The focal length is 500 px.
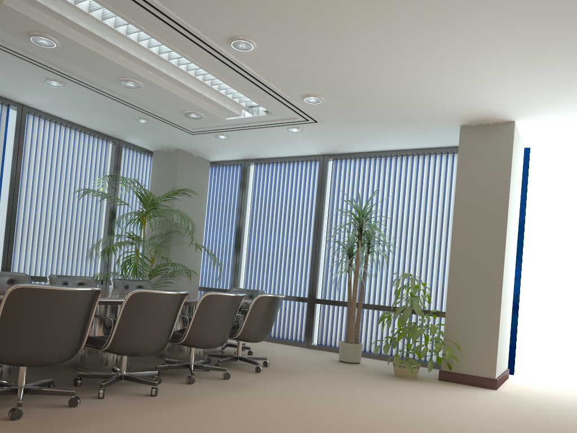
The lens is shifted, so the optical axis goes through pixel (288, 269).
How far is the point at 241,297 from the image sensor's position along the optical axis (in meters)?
4.82

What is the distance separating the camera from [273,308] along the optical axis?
5.44m

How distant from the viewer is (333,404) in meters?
4.22

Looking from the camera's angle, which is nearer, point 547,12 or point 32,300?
point 32,300

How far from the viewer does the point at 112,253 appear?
812 centimetres

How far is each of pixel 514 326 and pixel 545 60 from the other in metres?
28.9

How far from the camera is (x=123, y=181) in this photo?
821cm

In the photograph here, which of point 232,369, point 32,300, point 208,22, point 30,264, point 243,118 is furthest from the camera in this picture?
point 30,264

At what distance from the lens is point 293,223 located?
8.19m

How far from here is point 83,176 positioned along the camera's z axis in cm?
756

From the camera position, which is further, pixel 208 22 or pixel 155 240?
pixel 155 240

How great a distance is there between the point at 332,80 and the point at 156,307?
2.84 meters

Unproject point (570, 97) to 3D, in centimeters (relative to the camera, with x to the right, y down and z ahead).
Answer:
(277, -168, 488)

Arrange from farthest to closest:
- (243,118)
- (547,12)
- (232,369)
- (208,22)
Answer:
(243,118)
(232,369)
(208,22)
(547,12)

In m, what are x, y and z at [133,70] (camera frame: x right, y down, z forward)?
(-1.47, -1.88, 4.71)

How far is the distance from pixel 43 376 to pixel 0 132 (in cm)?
380

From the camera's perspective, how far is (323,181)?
25.5 ft

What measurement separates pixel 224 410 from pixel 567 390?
14.5ft

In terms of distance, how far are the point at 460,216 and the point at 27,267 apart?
5776 millimetres

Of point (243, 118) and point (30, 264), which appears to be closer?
point (243, 118)

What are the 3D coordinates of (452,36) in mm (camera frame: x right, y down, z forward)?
(1293, -1835, 3924)

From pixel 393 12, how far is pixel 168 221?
5468 mm

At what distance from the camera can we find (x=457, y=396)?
5005mm
